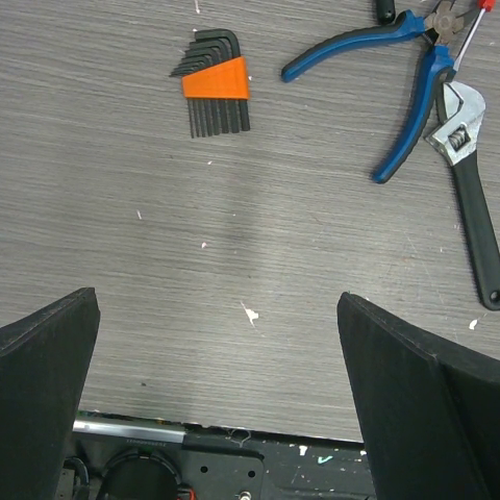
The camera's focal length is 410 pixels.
In OpenGL-style texture coordinates with v = 0 at the bottom of the image, which has the smaller v, the black-handled adjustable wrench at pixel (475, 218) or the blue-handled pliers at pixel (427, 92)?
The black-handled adjustable wrench
Suppose a fan blew on the blue-handled pliers at pixel (427, 92) from the side that faces the centre of the picture. Which way would it get pushed, right or left?
Right
Ranking the objects by how close they appear to the image's bottom edge, closest first, does the blue-handled pliers at pixel (427, 92) rank above the black-handled adjustable wrench at pixel (475, 218)?
No
In an image editor, if I drag the black-handled adjustable wrench at pixel (475, 218) horizontally until it overlaps the gripper, which direction, left or right, do I drag?
Left
